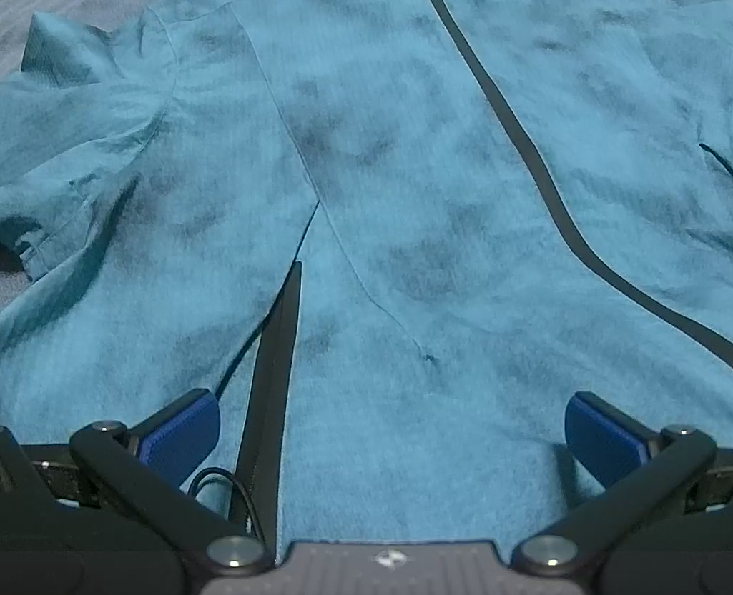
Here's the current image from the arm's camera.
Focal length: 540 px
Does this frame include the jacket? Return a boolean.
true
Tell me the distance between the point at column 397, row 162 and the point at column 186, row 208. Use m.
0.140m
